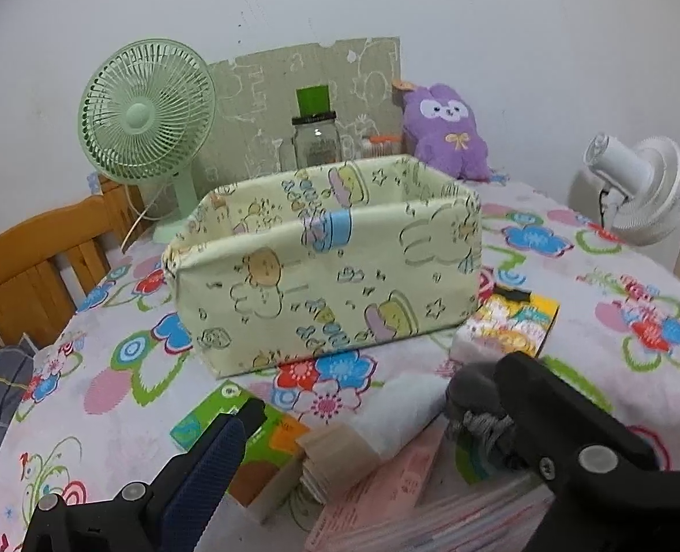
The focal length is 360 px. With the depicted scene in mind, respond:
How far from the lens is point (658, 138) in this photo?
20.88 inches

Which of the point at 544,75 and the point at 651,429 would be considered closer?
the point at 651,429

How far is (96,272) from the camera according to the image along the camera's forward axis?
0.676 m

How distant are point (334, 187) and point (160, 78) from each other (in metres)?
0.308

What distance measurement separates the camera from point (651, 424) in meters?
0.133

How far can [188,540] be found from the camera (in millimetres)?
65

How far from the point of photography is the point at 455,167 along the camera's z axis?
0.560 meters

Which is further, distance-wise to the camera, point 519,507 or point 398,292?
point 398,292

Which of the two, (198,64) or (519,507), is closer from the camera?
(519,507)

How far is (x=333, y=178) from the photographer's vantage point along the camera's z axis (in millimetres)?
327

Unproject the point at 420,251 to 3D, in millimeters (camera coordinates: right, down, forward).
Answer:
(47, -15, 207)

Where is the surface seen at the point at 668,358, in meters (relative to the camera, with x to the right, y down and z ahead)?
(0.235, 0.053, 0.169)

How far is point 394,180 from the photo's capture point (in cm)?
33.3

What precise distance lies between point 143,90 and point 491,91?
0.653m

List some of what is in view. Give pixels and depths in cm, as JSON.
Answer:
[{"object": "white folded cloth", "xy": [409, 415], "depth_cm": 16.0}]

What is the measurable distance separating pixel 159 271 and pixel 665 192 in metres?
0.925

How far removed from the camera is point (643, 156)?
57.1cm

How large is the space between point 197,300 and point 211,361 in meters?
0.052
